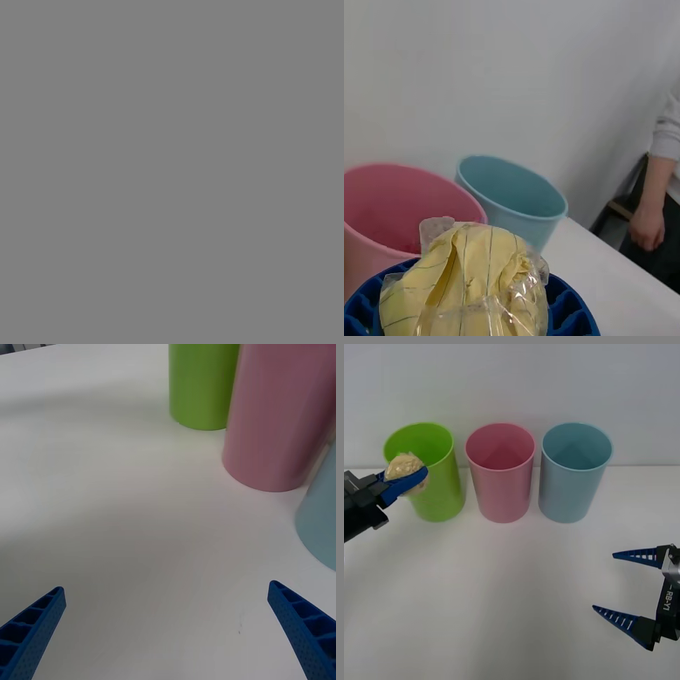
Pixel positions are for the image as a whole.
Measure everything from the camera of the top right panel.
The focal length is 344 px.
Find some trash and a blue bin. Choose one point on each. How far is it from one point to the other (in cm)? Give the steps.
Trash: at (466, 332), depth ≈ 8.2 cm
Blue bin: at (514, 201), depth ≈ 54.7 cm
Offset across the image ≈ 7.6 cm
Depth offset = 54.7 − 8.2 = 46.5 cm
Straight-line distance = √(offset across the image² + depth offset²) = √(7.6² + 46.5²) = 47.1 cm
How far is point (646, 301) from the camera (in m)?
0.724
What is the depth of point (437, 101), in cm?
50.8
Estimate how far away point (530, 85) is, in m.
0.640
